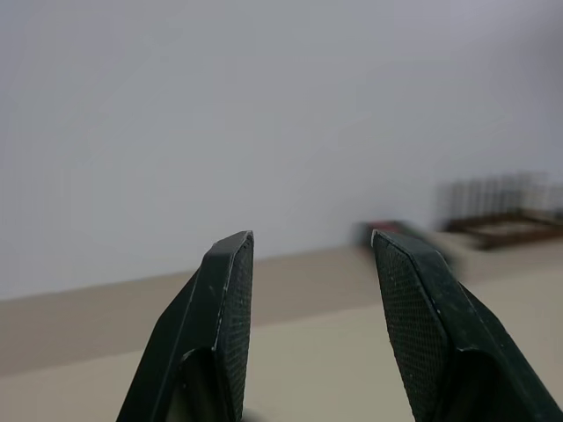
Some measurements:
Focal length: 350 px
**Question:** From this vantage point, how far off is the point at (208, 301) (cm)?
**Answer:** 6.7 centimeters

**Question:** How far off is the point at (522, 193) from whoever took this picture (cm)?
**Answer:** 78.0 centimeters

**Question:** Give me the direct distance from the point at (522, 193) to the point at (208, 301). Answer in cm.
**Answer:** 91.0 centimeters

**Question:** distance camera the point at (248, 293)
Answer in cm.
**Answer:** 9.1 centimeters

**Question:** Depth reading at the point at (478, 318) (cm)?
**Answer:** 6.3 centimeters

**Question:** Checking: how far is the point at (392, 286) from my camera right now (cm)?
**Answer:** 8.7 centimeters

